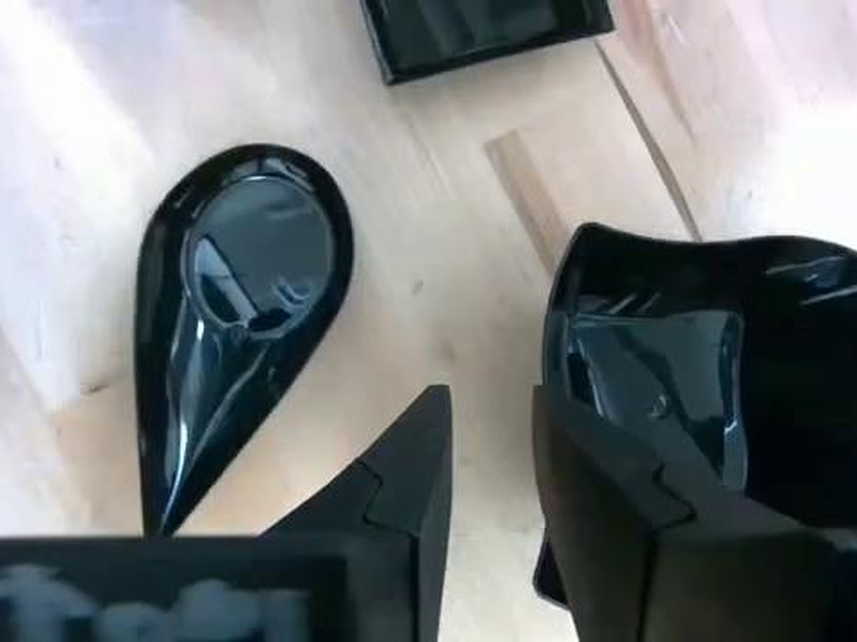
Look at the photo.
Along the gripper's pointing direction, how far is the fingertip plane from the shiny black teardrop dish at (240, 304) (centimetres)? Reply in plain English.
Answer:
Estimated 3.9 cm.
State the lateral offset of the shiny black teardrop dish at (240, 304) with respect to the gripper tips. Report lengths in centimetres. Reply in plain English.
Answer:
It comes to 6.2 cm to the left.
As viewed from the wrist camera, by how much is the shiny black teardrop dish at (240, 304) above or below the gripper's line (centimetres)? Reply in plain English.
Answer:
1.0 cm up.
